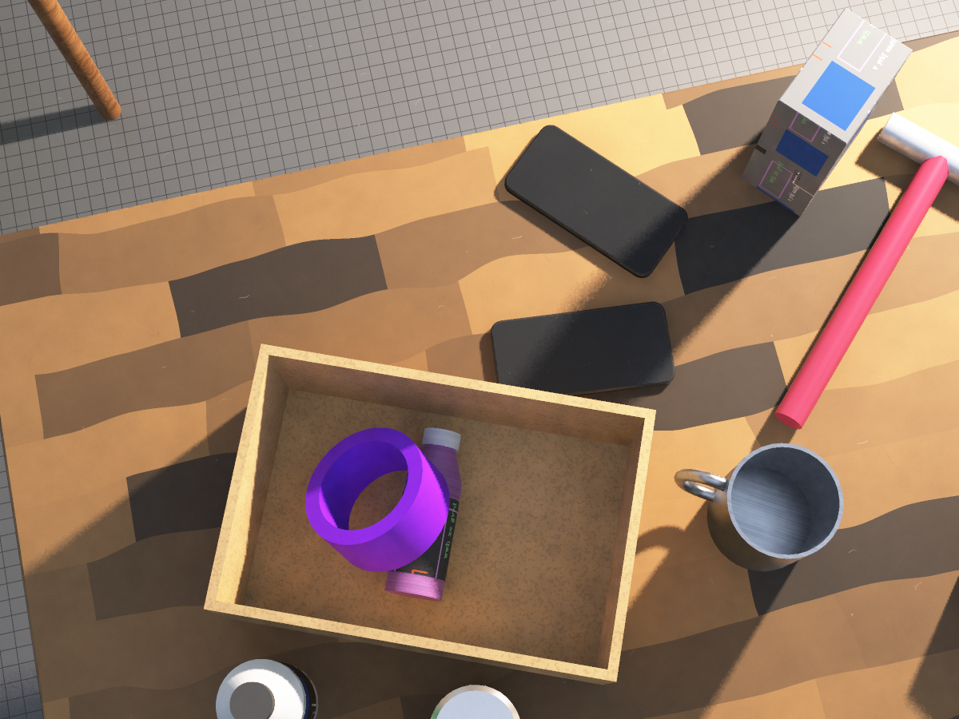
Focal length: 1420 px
Does the mug at <769, 506> fall at a range of less than 300 centimeters from the camera? Reply YES or NO.
YES
Does the box at <824, 110> fall at a range of less than 170 centimeters from the camera? Reply YES or NO.
YES
Does the phone at <585, 350> fall at a range of less than 190 centimeters from the camera? Reply YES or NO.
YES
